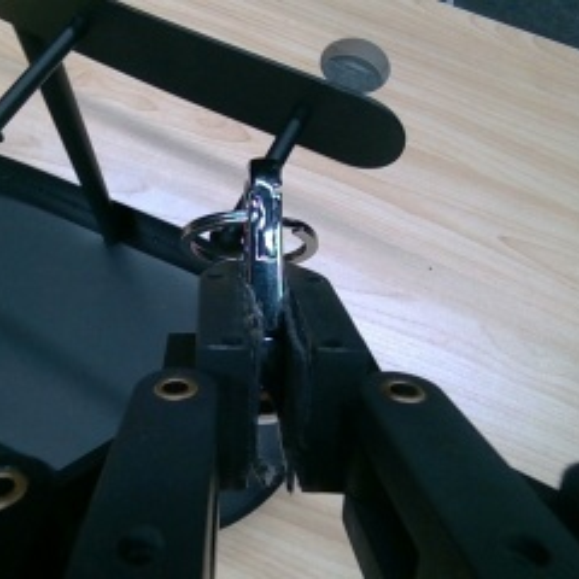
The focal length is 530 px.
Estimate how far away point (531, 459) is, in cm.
28.7
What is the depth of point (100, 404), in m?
0.290
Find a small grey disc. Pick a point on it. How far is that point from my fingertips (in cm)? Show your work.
Where the fingertips would meet: at (257, 319), depth: about 11.2 cm
Small grey disc: at (355, 61), depth: about 37.0 cm
Forward = object depth - fingertip depth = 37.0 - 11.2 = 25.8 cm
Right of the fingertips: about 9.0 cm
Down from the fingertips: about -16.8 cm
Straight-line distance = sqrt(forward^2 + right^2 + down^2) = sqrt(25.8^2 + 9.0^2 + (-16.8)^2) = 32.1 cm
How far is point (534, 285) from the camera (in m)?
0.319
